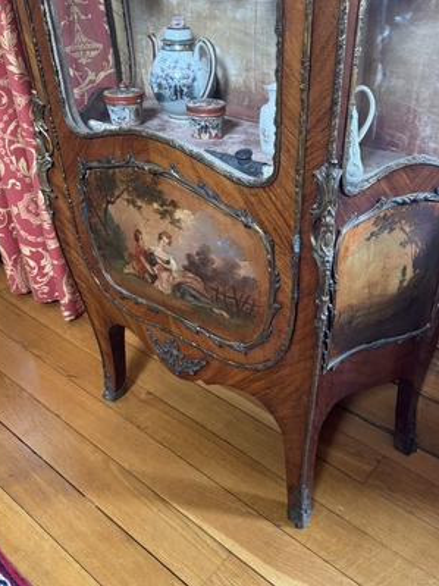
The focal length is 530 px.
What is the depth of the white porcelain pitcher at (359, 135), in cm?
75.1
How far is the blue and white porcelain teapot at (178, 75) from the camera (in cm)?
95.4
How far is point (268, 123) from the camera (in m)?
0.813
